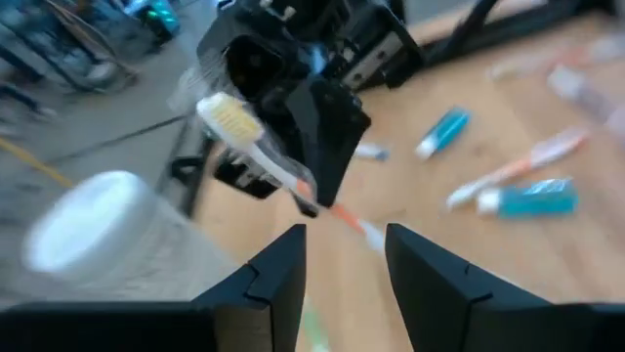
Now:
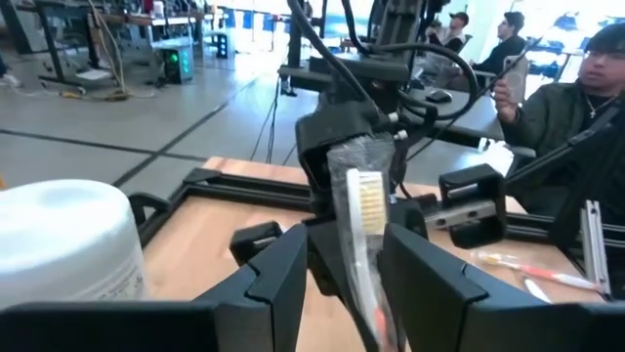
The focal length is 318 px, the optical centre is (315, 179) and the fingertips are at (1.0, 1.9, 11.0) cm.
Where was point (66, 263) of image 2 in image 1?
[100, 245]
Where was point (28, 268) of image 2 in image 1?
[75, 259]
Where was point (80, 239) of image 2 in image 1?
[105, 222]
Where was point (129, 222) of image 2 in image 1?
[140, 192]
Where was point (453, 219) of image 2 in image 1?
[367, 69]
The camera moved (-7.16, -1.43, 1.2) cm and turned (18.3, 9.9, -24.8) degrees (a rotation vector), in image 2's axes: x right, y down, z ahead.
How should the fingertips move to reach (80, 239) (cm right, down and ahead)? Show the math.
Same point in image 1: (105, 222)
Lens distortion: small
With the camera's turn undone = (105, 222) rotated by (-18.3, -9.9, 24.8) degrees = (-21, 215)
Shift in x = -21 - 80 = -101 px
Pixels from centre = -21 - 315 = -336 px
Depth = (focal length × move right - pixels from centre × move ahead) / shift = (318 × (-7.16) - (-336) × 1.2) / (-101) = (-2276.88 - (-403.2)) / (-101) = -1873.68 / (-101) = 18.6 cm
Right of the camera ≈ -13.9 cm
Down from the camera ≈ 3.6 cm
From the fingertips = (right, down, depth) - fingertips = (-13.9, 3.6, 18.6) - (1.0, 1.9, 11.0) = (-14.9, 1.7, 7.6) cm
Between the fingers? no
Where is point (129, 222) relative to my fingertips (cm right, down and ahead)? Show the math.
Same point in image 1: (140, 192)
Lens distortion: small
With the camera's turn undone = (140, 192) rotated by (-18.3, -9.9, 24.8) degrees = (45, 201)
Shift in x = 45 - 129 = -84 px
Pixels from centre = 45 - 315 = -270 px
Depth = (focal length × move right - pixels from centre × move ahead) / shift = (318 × (-7.16) - (-270) × 1.2) / (-84) = (-2276.88 - (-324)) / (-84) = -1952.88 / (-84) = 23.2 cm
Right of the camera ≈ -13.7 cm
Down from the camera ≈ 3.2 cm
From the fingertips = (right, down, depth) - fingertips = (-13.7, 3.2, 23.2) - (1.0, 1.9, 11.0) = (-14.7, 1.3, 12.2) cm
Between the fingers? no
